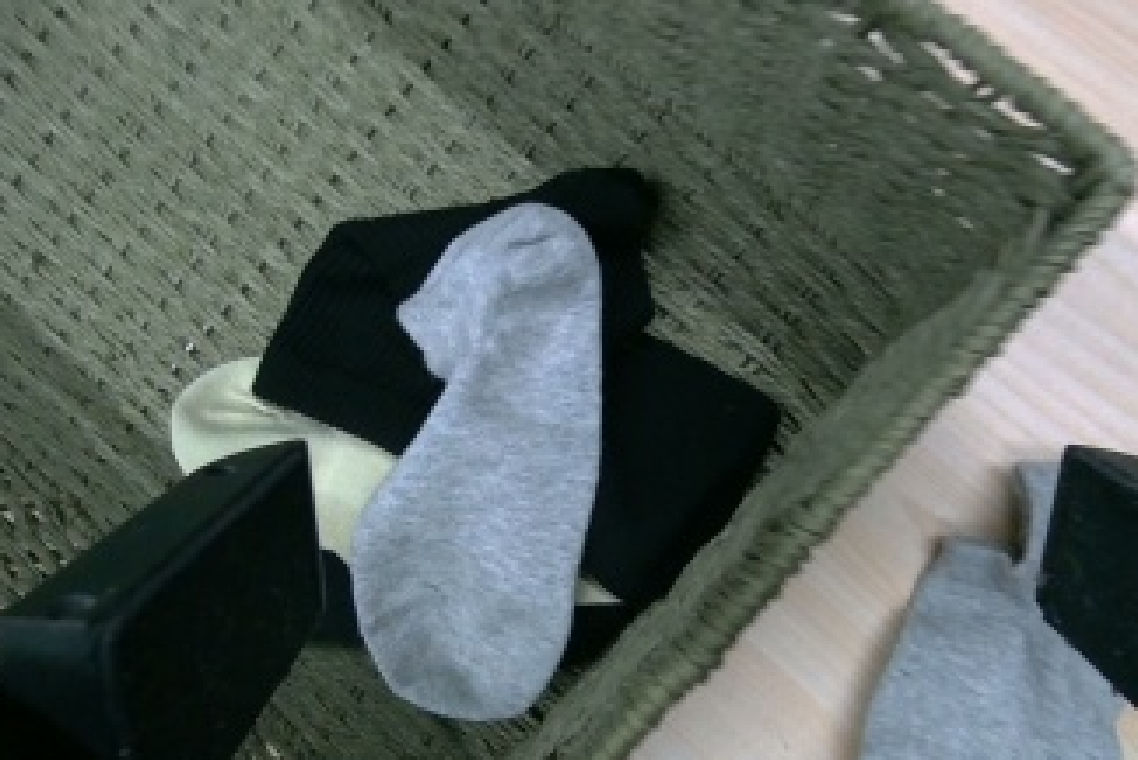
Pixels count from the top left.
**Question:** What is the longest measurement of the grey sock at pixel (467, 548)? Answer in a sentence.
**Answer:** The object referred to as the grey sock at pixel (467, 548) is roughly 155 millimetres long.

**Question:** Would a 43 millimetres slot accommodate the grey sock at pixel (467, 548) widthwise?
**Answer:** No

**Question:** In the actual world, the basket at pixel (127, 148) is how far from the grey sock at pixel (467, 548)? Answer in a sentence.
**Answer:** From the basket at pixel (127, 148) to the grey sock at pixel (467, 548) it is 204 millimetres.

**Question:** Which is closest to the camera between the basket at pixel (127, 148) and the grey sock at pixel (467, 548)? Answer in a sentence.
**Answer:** Of the basket at pixel (127, 148) and the grey sock at pixel (467, 548), the shallower in depth is the grey sock.

